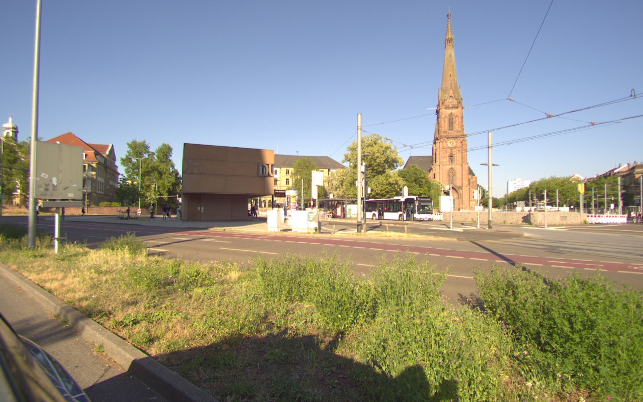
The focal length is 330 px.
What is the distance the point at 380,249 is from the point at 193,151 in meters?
25.8

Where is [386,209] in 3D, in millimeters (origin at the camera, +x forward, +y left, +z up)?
(42110, -8778, -1212)

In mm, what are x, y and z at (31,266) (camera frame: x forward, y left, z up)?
(7599, 6485, -1477)

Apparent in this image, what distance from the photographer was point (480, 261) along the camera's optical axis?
389 inches

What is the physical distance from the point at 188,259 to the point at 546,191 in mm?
32713

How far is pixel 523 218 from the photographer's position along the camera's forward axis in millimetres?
35870

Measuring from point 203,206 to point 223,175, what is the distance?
195 inches

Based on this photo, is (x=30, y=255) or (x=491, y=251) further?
(x=491, y=251)

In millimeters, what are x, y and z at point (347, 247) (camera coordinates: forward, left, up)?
(12891, -1210, -1791)

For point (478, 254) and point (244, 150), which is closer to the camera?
point (478, 254)

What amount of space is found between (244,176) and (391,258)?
2659cm

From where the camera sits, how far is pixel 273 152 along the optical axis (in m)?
36.0

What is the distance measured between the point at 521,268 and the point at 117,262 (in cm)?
1050

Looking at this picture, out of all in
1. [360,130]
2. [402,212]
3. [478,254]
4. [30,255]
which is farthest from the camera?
[402,212]

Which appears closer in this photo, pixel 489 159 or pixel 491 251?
pixel 491 251

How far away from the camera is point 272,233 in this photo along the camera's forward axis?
18.9 metres

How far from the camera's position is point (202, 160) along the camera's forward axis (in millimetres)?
33154

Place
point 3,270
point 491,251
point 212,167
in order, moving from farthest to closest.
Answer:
point 212,167
point 491,251
point 3,270

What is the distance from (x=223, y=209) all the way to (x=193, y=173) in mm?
5942

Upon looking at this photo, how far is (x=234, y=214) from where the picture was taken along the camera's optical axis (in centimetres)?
3809

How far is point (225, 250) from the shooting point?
40.3 ft

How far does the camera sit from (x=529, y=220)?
116 ft

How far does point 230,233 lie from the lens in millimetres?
20206
